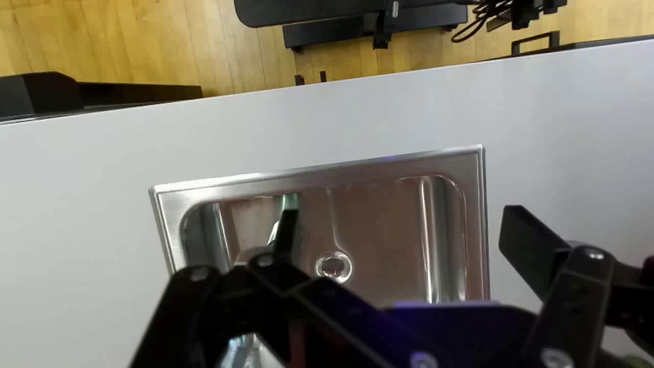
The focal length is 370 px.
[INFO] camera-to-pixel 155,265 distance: 56.0cm
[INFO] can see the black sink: 0
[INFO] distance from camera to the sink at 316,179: 52.9cm
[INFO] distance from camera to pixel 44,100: 53.0cm
